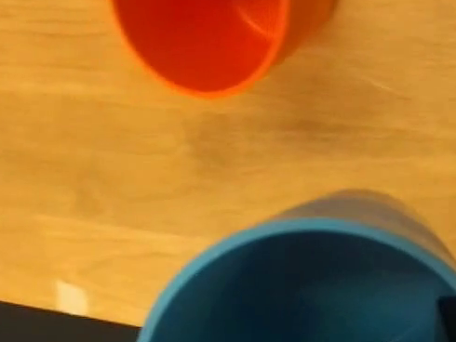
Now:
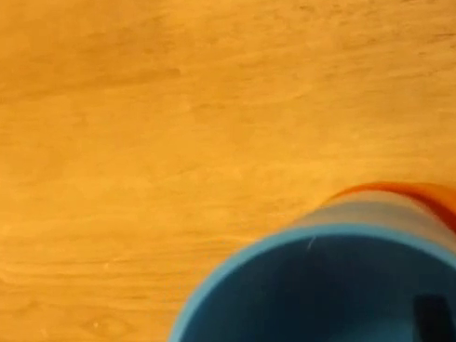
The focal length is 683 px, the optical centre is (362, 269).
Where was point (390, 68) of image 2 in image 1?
out of view
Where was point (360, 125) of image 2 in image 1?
out of view
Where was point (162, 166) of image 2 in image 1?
out of view
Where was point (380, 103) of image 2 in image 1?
out of view
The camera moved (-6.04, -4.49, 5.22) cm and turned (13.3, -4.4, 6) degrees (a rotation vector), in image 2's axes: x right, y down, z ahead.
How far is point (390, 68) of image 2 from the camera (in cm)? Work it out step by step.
Match in image 1: out of view, so can't triangulate
Depth by eye ≈ 29.9 cm
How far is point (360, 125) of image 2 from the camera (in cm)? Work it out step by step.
Match in image 1: out of view, so can't triangulate
Depth by eye ≈ 31.0 cm
